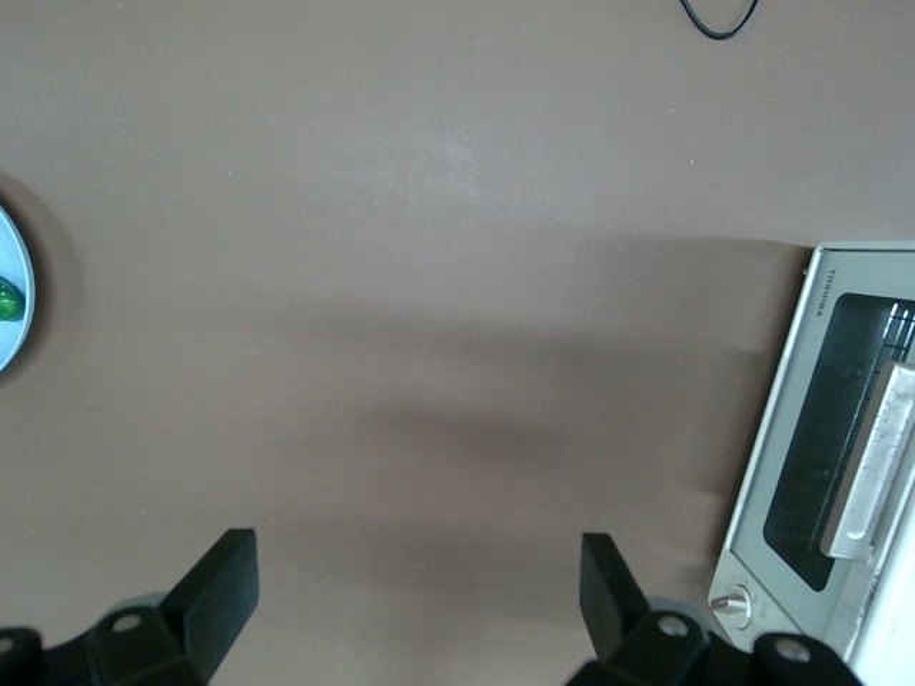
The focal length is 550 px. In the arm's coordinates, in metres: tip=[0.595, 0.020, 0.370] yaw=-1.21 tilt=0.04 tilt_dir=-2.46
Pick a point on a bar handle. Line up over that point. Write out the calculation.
Bar handle: pixel (877, 458)
Going straight down, the gripper lands at: (450, 336)
Gap right in the picture ≈ 0.271 m
Gap up in the picture ≈ -0.056 m
Picture right, in the arm's axes = (cos(yaw), sin(yaw)) = (cos(-1.21), sin(-1.21)) = (0.353, -0.936)
Picture up, in the arm's axes = (-sin(yaw), cos(yaw)) = (0.936, 0.353)
Move = gap right × picture right + gap up × picture up = 0.271 × (0.353, -0.936) + (-0.056) × (0.936, 0.353) = (0.043, -0.273) m
Goal = tip + move = (0.595, 0.020) + (0.043, -0.273) = (0.638, -0.253) m
Length of the move = √(0.043² + (-0.273)²) = 0.276 m
Lined up before the move (within 0.02 m)? 0.276 ≥ 0.02, so no
